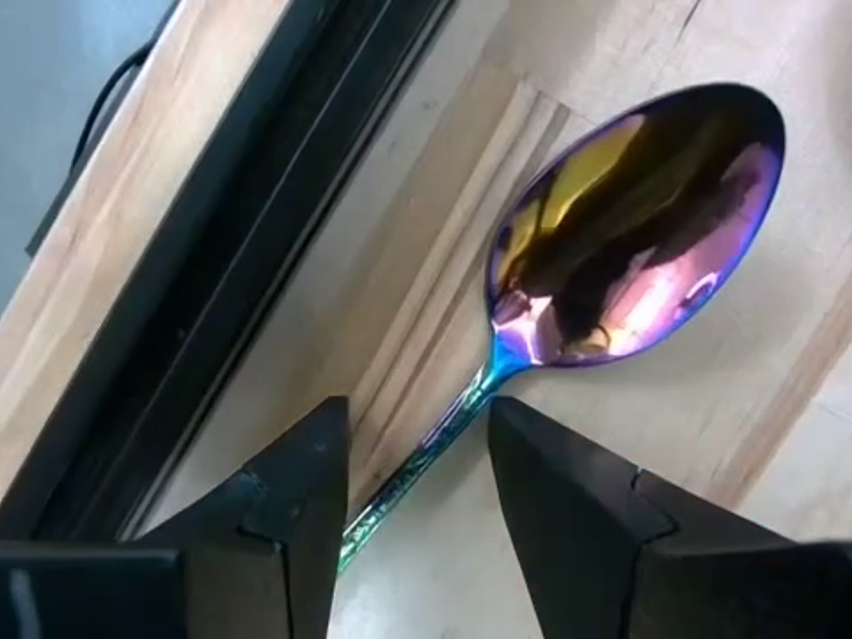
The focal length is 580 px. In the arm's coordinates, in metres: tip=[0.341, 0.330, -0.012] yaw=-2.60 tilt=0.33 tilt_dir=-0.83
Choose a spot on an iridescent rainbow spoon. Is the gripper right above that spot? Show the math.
Iridescent rainbow spoon: at (629, 228)
Spot straight below the gripper: (427, 424)
Error right in the picture ≈ 0.030 m
Error up in the picture ≈ 0.034 m
Picture right, in the arm's axes = (cos(yaw), sin(yaw)) = (cos(-2.60), sin(-2.60)) = (-0.857, -0.516)
Picture up, in the arm's axes = (-sin(yaw), cos(yaw)) = (0.516, -0.857)
Move = error right × picture right + error up × picture up = 0.030 × (-0.857, -0.516) + 0.034 × (0.516, -0.857) = (-0.008, -0.045) m
New position = tip + move = (0.341, 0.330) + (-0.008, -0.045) = (0.333, 0.285) m
Length of the move = √((-0.008)² + (-0.045)²) = 0.046 m
Lined up (within 0.02 m)? 0.046 ≥ 0.02, so no
